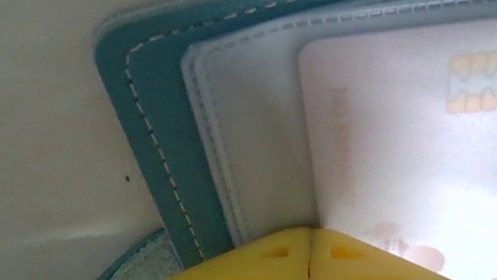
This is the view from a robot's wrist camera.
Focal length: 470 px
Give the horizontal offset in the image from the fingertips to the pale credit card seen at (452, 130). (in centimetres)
Right: 2.4cm.
